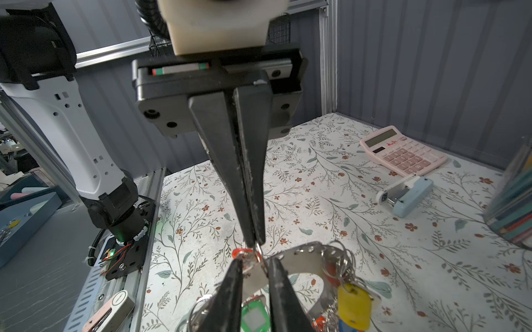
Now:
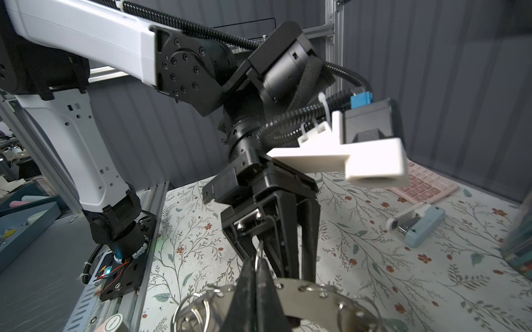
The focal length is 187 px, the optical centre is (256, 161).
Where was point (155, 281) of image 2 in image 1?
[157, 260]
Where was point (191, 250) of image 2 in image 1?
[190, 230]
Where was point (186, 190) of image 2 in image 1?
[183, 175]
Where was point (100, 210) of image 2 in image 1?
[97, 198]
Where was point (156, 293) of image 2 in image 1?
[158, 271]
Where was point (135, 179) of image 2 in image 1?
[132, 166]
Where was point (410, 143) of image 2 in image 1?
[404, 118]
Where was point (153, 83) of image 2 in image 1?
moved
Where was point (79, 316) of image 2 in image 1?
[88, 294]
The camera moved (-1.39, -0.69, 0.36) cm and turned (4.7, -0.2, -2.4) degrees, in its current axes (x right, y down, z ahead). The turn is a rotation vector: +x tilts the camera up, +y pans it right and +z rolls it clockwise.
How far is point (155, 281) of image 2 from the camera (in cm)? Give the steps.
Same point in image 1: (157, 260)
Lens distortion: small, but non-square pixels can throw off triangulation
Depth by eye ~ 36.3 cm
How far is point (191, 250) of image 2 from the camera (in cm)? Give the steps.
Same point in image 1: (190, 230)
Lens distortion: small, but non-square pixels can throw off triangulation
Depth by eye ~ 41.2 cm
